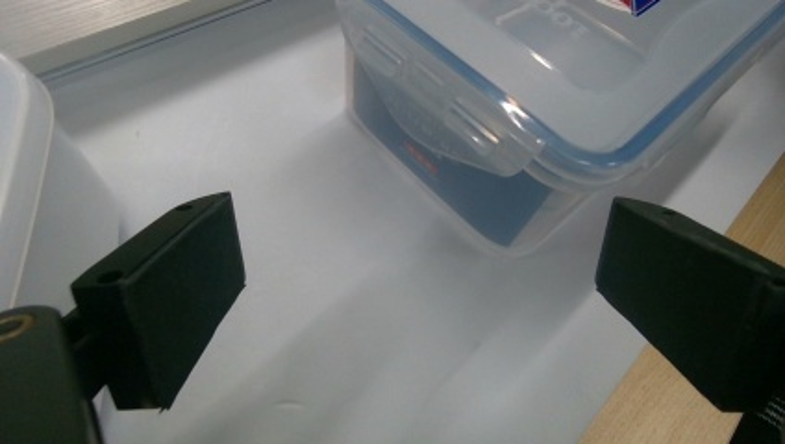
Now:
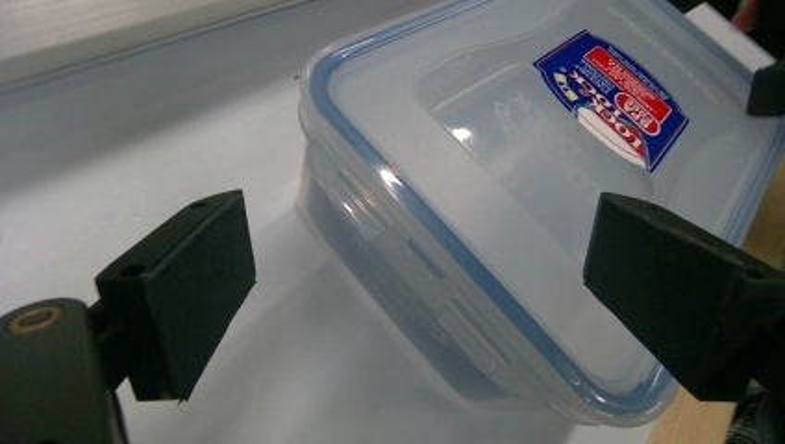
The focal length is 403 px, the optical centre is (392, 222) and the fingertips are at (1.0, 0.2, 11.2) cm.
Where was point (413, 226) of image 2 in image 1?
[417, 50]
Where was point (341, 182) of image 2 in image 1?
[370, 37]
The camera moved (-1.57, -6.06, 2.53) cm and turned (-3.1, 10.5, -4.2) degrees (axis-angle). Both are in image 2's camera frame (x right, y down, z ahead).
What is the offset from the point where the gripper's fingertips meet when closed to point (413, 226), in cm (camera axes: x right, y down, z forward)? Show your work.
Match in image 1: (417, 50)
Lens distortion: small
Corrected for the turn = (417, 50) rotated by (3.1, -10.5, 4.2) degrees = (356, 23)
Disparity in y = 23 - 226 = -203 px
Pixels from centre = 23 - 222 = -199 px
Depth = (focal length * move down - pixels from centre * move ahead) / disparity = (403 * (-6.06) - (-199) * 2.53) / (-203) = (-2442.18 - (-503.47)) / (-203) = -1938.71 / (-203) = 9.6 cm
Right of the camera = (x - centre x) * depth / focal length = (413 - 392) * 9.6 / 403 = 0.5 cm
Down from the camera = (y - centre y) * depth / focal length = (226 - 222) * 9.6 / 403 = 0.1 cm
Offset = (right, down, depth) - fingertips = (0.5, 0.1, 9.6) - (1.0, 0.2, 11.2) = (-0.5, -0.1, -1.6) cm
If I closed now, would that point be between the fingertips? yes
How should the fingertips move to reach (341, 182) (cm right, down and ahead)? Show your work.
Match in image 1: (370, 37)
Lens distortion: small
Corrected for the turn = (370, 37) rotated by (3.1, -10.5, 4.2) degrees = (308, 1)
Disparity in y = 1 - 182 = -181 px
Pixels from centre = 1 - 222 = -221 px
Depth = (focal length * move down - pixels from centre * move ahead) / disparity = (403 * (-6.06) - (-221) * 2.53) / (-181) = (-2442.18 - (-559.13)) / (-181) = -1883.05 / (-181) = 10.4 cm
Right of the camera = (x - centre x) * depth / focal length = (341 - 392) * 10.4 / 403 = -1.3 cm
Down from the camera = (y - centre y) * depth / focal length = (182 - 222) * 10.4 / 403 = -1.0 cm
Offset = (right, down, depth) - fingertips = (-1.3, -1.0, 10.4) - (1.0, 0.2, 11.2) = (-2.3, -1.2, -0.8) cm
If I closed now, would that point be between the fingertips? maybe
